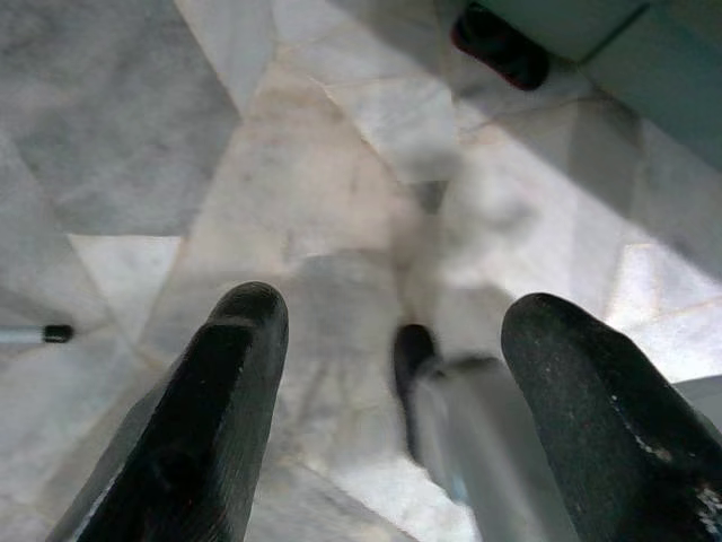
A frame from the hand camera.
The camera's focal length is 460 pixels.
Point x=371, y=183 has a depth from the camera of 67 centimeters.
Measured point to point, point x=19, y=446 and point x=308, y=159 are 59 centimeters apart.
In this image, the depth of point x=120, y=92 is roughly 67 centimeters.
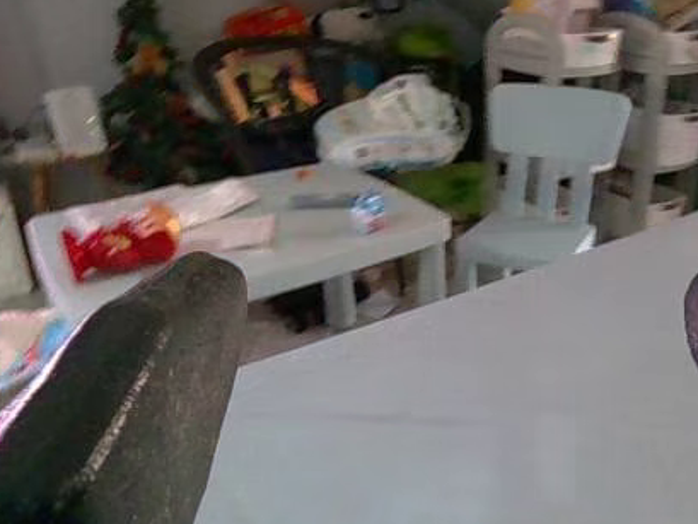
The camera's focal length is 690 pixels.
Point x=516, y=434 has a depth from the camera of 35 centimeters.
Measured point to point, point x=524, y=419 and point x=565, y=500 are 6 centimeters apart.
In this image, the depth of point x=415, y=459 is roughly 34 centimeters.
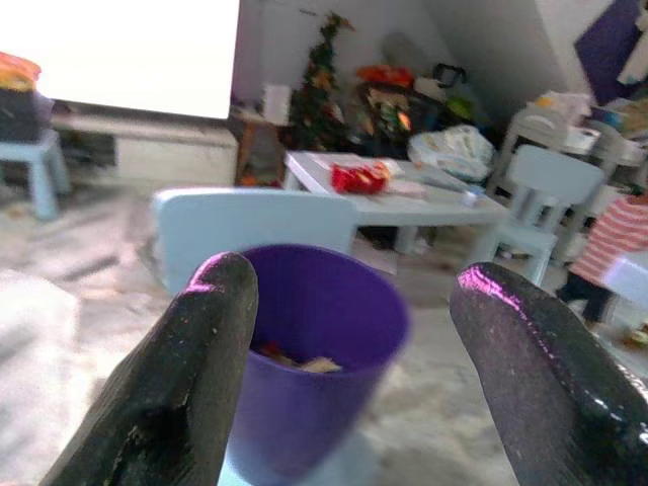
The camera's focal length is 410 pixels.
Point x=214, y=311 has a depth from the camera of 7 centimeters.
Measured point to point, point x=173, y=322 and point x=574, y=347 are 6 centimeters apart.
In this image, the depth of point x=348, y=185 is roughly 128 centimeters.
